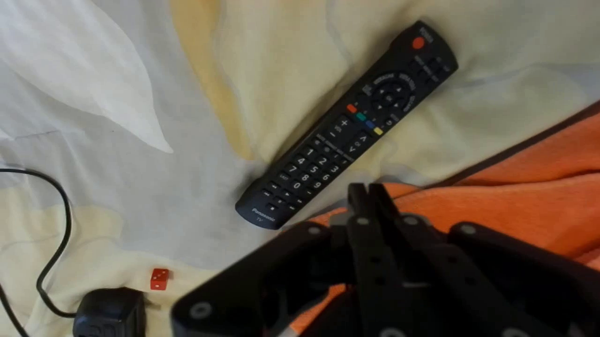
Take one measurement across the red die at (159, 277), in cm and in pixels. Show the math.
Real span ≈ 2.2 cm
Edges: (157, 290), (162, 268)
Span in the image = sqrt((162 - 157)^2 + (290 - 268)^2) = 23 px
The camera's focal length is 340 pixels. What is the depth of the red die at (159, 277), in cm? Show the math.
Distance from the camera = focal length * real span / span in the image = 340 * 2.2 / 23 = 32.5 cm
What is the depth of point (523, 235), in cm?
28.6
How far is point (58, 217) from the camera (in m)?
0.34
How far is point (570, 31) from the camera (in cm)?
23.5
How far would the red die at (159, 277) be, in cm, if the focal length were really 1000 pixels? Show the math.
Distance from the camera = focal length * real span / span in the image = 1000 * 2.2 / 23 = 95.7 cm
